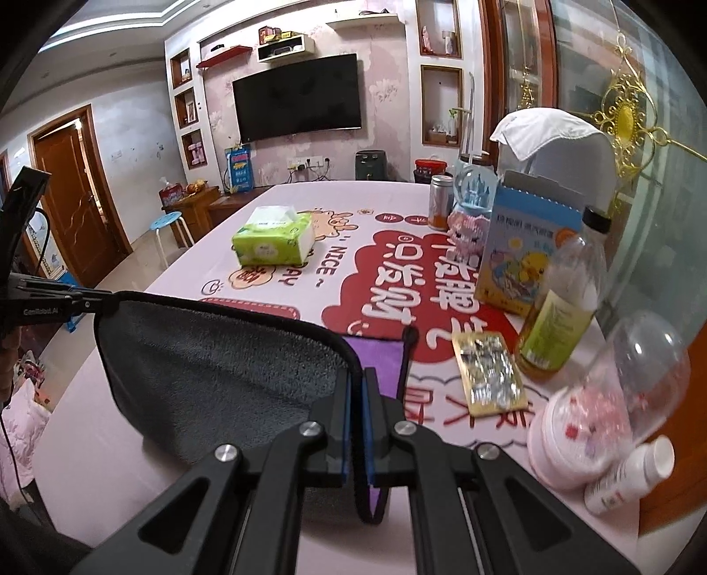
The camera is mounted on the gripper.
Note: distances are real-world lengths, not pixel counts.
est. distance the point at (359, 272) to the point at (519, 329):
0.3m.
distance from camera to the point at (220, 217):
2.2m.
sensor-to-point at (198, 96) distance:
1.6m.
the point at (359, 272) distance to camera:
0.4m.
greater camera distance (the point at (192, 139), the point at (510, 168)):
The point at (192, 139).
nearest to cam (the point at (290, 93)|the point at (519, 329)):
The point at (519, 329).
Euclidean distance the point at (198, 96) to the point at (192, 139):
0.5m.
